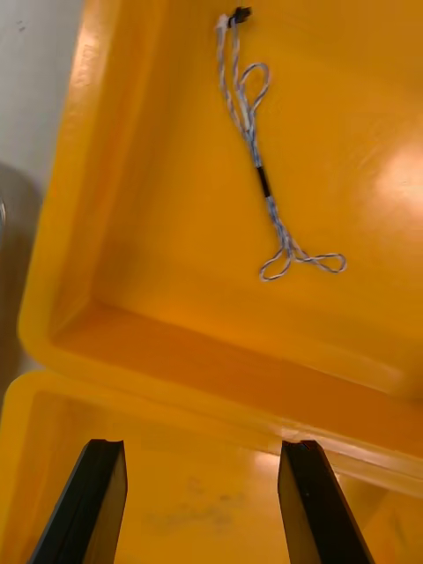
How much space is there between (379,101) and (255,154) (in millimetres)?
81

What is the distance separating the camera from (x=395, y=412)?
0.845 ft

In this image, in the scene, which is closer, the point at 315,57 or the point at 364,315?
the point at 315,57

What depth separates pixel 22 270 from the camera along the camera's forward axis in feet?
0.832

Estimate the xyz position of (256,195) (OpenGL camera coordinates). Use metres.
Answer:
(0.035, 0.057, -0.230)

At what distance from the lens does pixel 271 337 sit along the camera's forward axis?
0.866 feet

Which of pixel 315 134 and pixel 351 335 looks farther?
pixel 351 335

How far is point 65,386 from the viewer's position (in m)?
0.204

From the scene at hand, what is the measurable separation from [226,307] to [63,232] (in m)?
0.128

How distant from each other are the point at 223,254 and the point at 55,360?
0.413ft

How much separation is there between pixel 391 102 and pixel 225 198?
0.384ft

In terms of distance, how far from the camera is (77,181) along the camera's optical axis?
0.546ft

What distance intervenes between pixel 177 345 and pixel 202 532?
218 mm

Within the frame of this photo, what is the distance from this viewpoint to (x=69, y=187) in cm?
16.7

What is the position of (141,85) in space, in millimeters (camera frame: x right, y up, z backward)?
(-38, 118, -207)

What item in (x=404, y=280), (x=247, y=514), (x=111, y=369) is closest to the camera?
(x=111, y=369)

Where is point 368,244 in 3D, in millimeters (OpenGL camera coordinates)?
(114, 26, -239)

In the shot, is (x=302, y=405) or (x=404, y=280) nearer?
(x=302, y=405)

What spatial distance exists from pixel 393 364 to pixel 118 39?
0.279 meters

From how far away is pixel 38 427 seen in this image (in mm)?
238

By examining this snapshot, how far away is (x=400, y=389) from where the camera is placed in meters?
0.277

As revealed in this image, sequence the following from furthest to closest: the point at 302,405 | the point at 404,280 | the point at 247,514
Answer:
the point at 247,514, the point at 404,280, the point at 302,405

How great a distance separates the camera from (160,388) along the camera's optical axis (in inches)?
8.03
